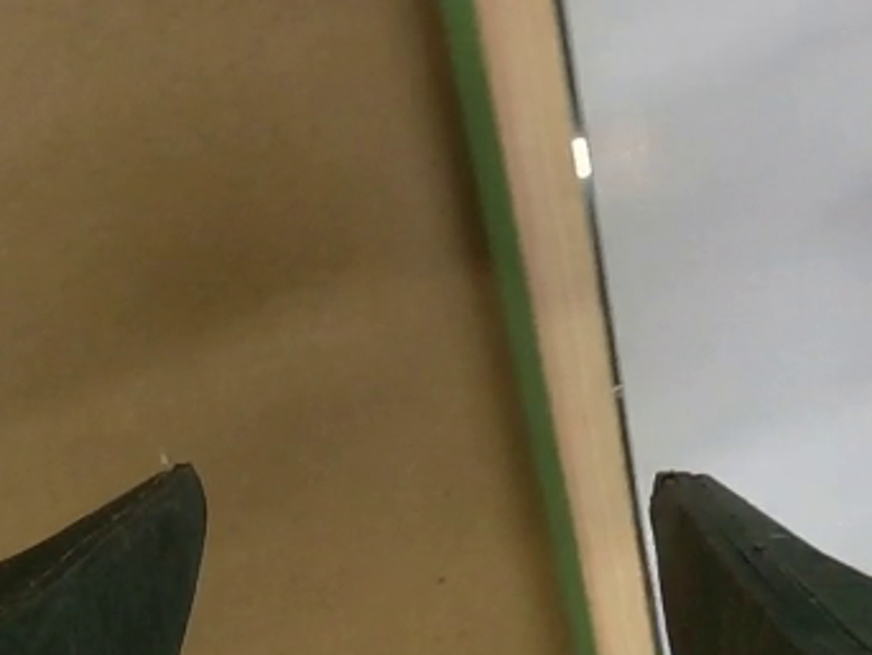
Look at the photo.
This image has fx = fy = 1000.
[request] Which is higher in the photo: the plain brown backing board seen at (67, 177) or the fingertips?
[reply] the plain brown backing board seen at (67, 177)
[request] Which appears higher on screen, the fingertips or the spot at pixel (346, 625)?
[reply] the fingertips
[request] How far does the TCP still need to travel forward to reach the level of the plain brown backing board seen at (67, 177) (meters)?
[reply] 0.066
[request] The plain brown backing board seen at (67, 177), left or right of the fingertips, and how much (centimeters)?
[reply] left: 7.0
